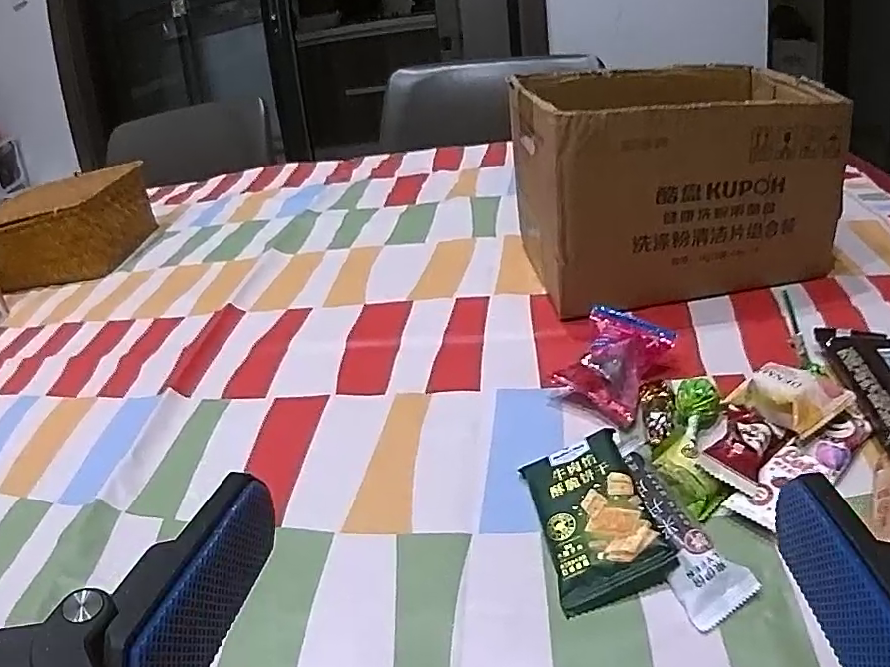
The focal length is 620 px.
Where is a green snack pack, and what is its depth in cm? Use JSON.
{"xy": [607, 554], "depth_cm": 24.5}
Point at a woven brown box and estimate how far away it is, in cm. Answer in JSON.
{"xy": [69, 230], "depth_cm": 54.9}
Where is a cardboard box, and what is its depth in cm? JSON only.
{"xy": [672, 180], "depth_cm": 39.1}
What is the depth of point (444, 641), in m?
0.226
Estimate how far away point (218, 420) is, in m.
0.359
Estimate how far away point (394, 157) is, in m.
0.843
